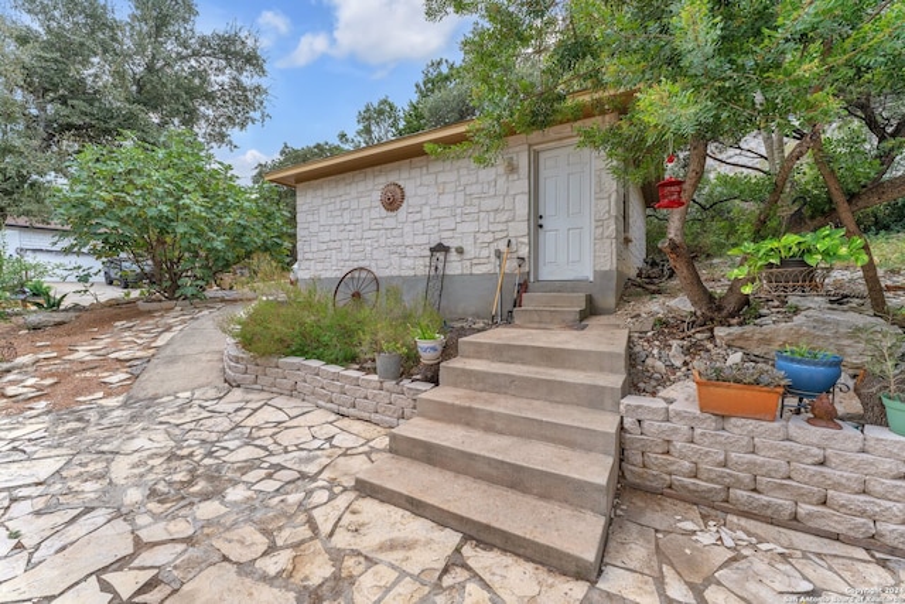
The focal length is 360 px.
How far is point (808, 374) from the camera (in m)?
1.969
